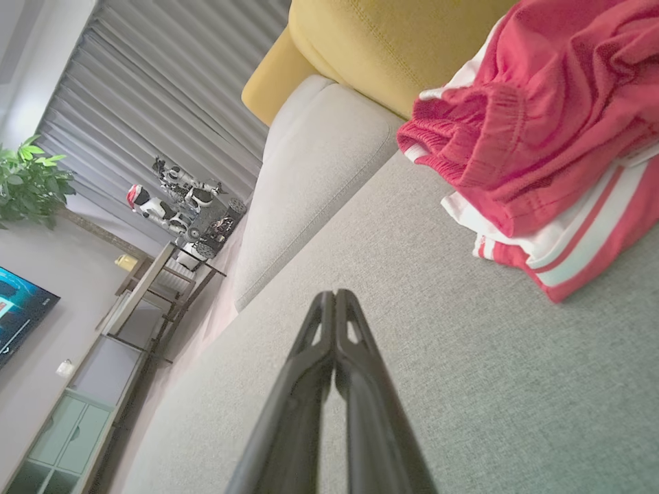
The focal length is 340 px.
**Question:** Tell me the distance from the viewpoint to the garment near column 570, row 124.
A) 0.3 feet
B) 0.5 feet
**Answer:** B

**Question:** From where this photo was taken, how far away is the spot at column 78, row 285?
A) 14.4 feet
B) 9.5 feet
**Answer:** B

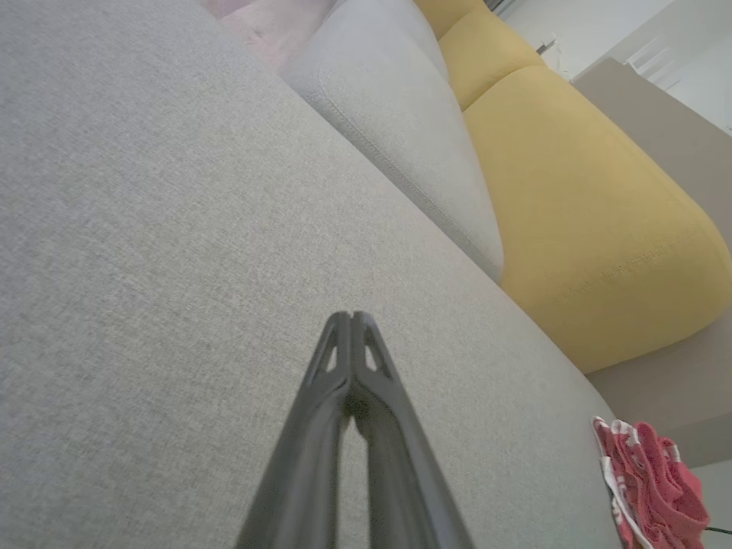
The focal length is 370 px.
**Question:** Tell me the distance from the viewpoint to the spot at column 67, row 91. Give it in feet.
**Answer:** 0.6 feet

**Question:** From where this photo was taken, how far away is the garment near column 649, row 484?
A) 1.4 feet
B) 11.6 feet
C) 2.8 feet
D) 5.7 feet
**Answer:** A

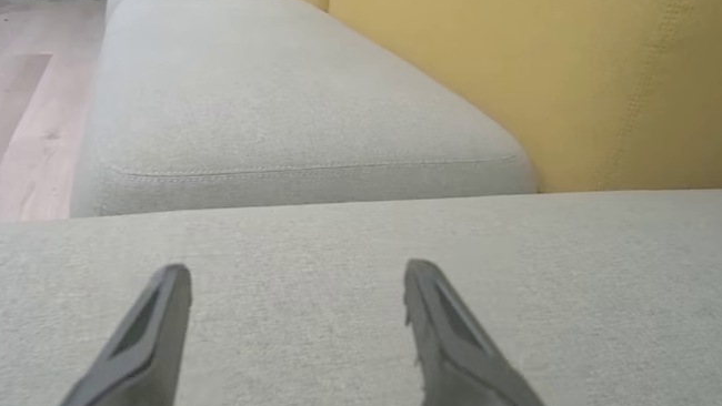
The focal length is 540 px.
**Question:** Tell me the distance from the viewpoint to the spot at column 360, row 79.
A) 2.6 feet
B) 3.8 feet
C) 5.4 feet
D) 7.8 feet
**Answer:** A

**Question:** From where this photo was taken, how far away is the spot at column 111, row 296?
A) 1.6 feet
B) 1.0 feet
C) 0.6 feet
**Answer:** B

